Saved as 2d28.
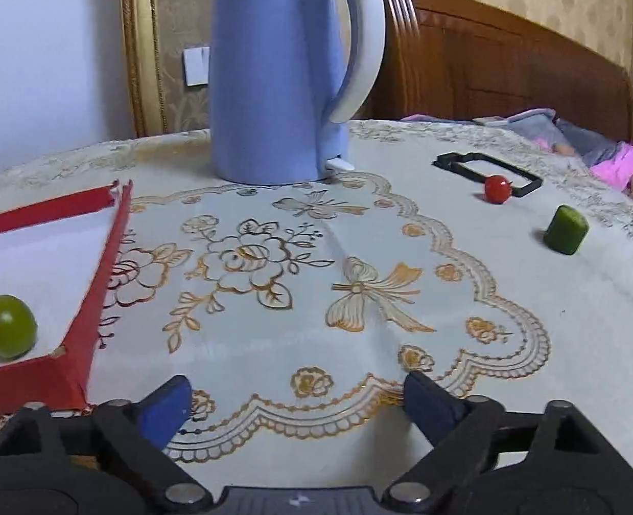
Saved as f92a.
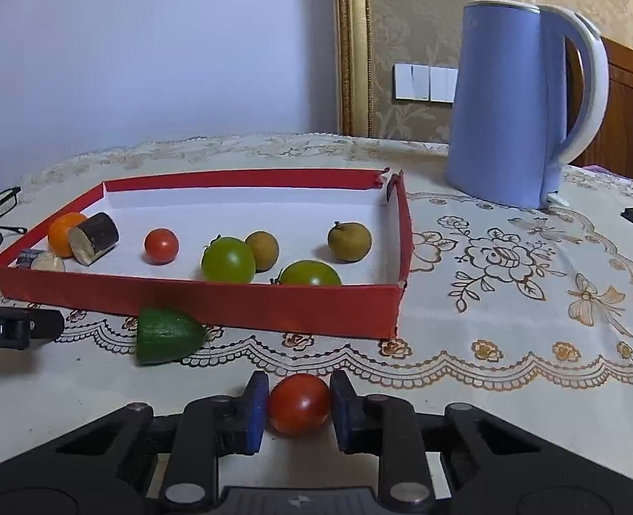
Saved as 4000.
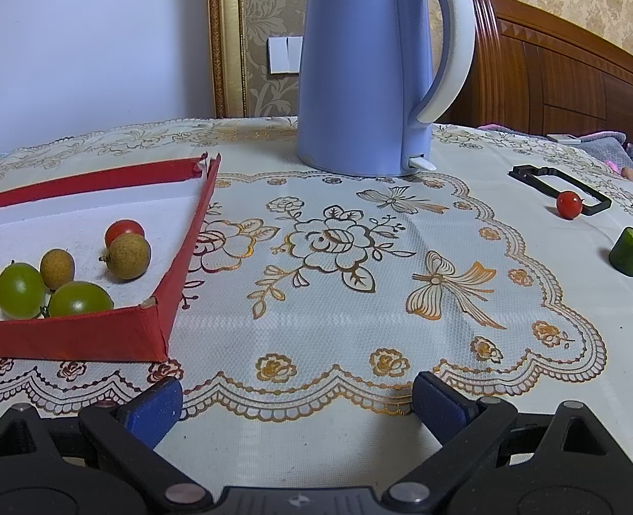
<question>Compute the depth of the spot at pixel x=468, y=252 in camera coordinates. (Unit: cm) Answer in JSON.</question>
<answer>{"result_cm": 25.0}</answer>
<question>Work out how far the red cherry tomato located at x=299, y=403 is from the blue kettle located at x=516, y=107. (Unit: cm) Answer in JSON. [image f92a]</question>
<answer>{"result_cm": 36.1}</answer>
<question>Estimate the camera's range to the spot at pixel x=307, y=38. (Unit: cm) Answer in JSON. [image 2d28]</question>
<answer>{"result_cm": 29.8}</answer>
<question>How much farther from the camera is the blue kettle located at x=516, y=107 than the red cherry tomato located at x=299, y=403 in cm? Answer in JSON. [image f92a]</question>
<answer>{"result_cm": 20.7}</answer>
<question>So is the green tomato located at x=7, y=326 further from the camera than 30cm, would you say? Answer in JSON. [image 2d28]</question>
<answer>{"result": false}</answer>
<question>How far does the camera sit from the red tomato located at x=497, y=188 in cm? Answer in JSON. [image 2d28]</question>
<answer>{"result_cm": 32.8}</answer>
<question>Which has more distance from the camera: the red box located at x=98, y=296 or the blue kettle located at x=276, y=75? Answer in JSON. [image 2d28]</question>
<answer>{"result": "blue kettle"}</answer>
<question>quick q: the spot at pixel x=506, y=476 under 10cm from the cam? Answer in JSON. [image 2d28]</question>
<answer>{"result": true}</answer>
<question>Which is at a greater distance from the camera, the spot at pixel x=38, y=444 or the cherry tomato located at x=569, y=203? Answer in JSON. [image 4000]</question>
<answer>{"result": "cherry tomato located at x=569, y=203"}</answer>
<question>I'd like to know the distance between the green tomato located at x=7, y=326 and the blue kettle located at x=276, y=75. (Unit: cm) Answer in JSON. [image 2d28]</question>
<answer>{"result_cm": 28.0}</answer>
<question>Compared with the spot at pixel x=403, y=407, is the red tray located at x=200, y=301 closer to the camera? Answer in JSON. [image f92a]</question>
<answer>{"result": false}</answer>
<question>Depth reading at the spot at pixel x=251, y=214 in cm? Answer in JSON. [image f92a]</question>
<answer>{"result_cm": 34.2}</answer>
